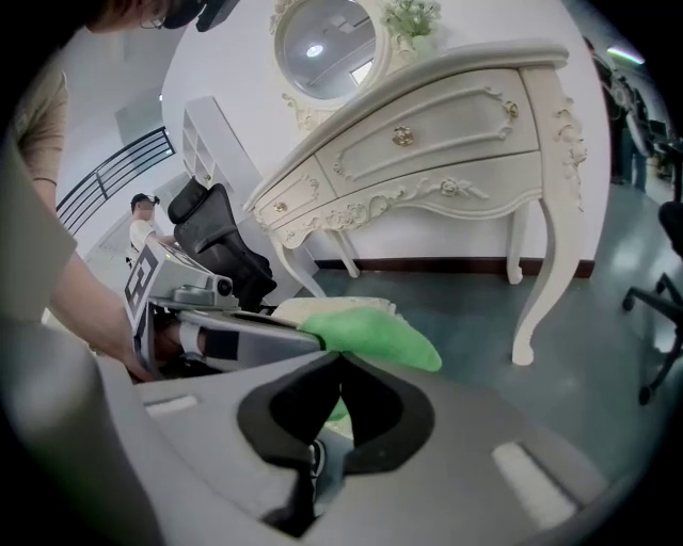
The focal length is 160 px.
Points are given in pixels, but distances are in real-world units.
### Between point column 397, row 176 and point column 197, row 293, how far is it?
About 13.3 inches.

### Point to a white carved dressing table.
column 449, row 140

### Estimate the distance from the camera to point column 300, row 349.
About 3.7 inches.

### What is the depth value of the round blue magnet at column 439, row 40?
There isn't a round blue magnet in this view.

